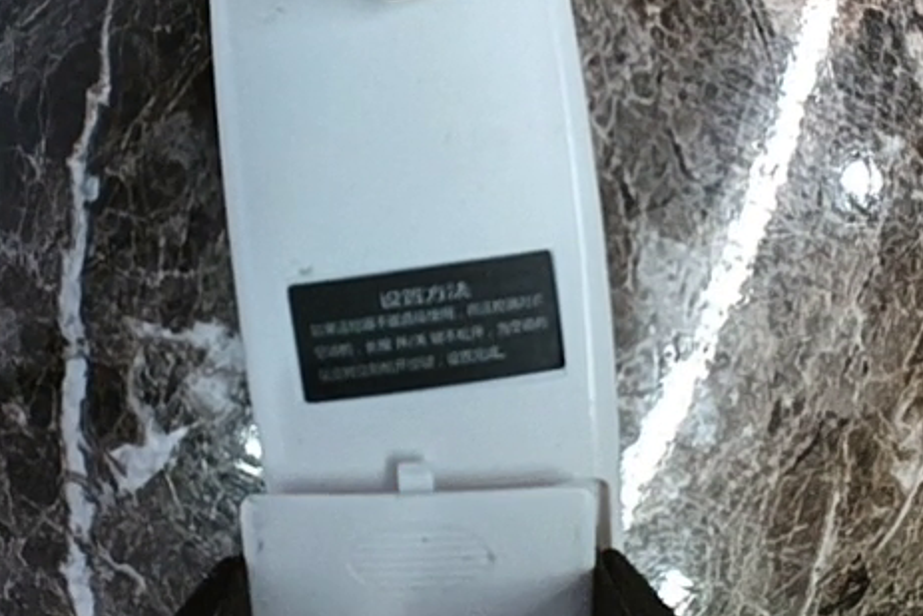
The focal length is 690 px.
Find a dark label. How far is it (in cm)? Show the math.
Position in the image: (475, 321)
Endpoints: (298, 346), (556, 310)
Apparent size = sqrt((556 - 298)**2 + (346 - 310)**2) = 260 px
Real size ~ 3.6 cm
Distance from the camera = focal length * real size / apparent size = 690 * 3.6 / 260 = 9.6 cm
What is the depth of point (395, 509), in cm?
8.6
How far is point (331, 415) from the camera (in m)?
0.094
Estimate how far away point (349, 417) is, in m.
0.094
